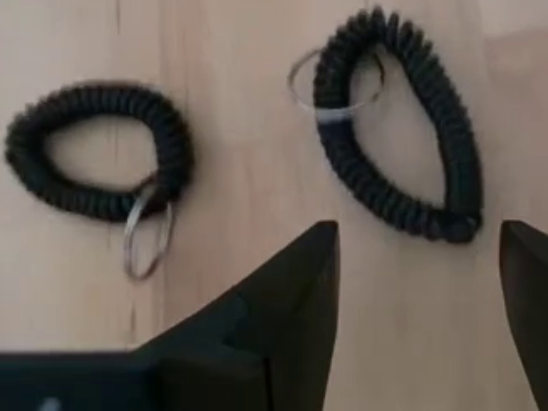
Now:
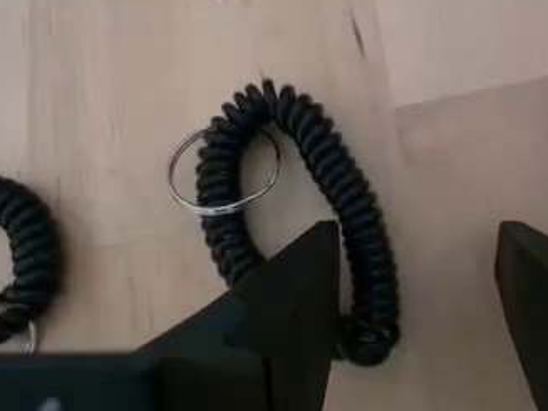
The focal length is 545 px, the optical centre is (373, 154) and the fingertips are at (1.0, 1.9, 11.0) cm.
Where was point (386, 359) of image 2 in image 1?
[472, 241]
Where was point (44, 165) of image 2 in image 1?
[175, 77]
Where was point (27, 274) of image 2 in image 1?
[168, 164]
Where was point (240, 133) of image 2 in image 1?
[352, 51]
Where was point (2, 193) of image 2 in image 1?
[145, 99]
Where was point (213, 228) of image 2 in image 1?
[325, 133]
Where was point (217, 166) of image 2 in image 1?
[331, 78]
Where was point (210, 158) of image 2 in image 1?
[325, 71]
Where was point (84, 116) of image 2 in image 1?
[210, 37]
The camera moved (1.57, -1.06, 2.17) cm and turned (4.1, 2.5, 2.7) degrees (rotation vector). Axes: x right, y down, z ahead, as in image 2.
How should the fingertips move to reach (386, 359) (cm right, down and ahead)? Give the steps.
Same point in image 1: (472, 241)
Lens distortion: small
With the camera's turn undone = (472, 241) rotated by (-4.1, -2.5, -2.7) degrees = (454, 276)
Parallax in y = 276 - 359 = -83 px
Pixels from centre = 276 - 154 = 122 px
Depth = (focal length × move down - pixels from centre × move ahead) / parallax = (545 × (-1.06) - 122 × 2.17) / (-83) = (-577.7 - 264.74) / (-83) = -842.44 / (-83) = 10.1 cm
Right of the camera = (x - centre x) × depth / focal length = (386 - 373) × 10.1 / 545 = 0.2 cm
Down from the camera = (y - centre y) × depth / focal length = (359 - 154) × 10.1 / 545 = 3.8 cm
From the fingertips = (right, down, depth) - fingertips = (0.2, 3.8, 10.1) - (1.0, 1.9, 11.0) = (-0.8, 1.9, -0.9) cm
Would the fingertips close on that exact spot? maybe
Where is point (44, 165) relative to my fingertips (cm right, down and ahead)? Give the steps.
Same point in image 1: (175, 77)
Lens distortion: small
With the camera's turn undone = (175, 77) rotated by (-4.1, -2.5, -2.7) degrees = (147, 126)
Parallax in x = 147 - 44 = 103 px
Pixels from centre = 147 - 373 = -226 px
Depth = (focal length × move right - pixels from centre × move ahead) / parallax = (545 × 1.57 - (-226) × 2.17) / 103 = (855.65 - (-490.42)) / 103 = 1346.07 / 103 = 13.1 cm
Right of the camera = (x - centre x) × depth / focal length = (44 - 373) × 13.1 / 545 = -7.9 cm
Down from the camera = (y - centre y) × depth / focal length = (165 - 154) × 13.1 / 545 = 0.3 cm
From the fingertips = (right, down, depth) - fingertips = (-7.9, 0.3, 13.1) - (1.0, 1.9, 11.0) = (-8.9, -1.6, 2.1) cm
Would the fingertips close on that exact spot? no
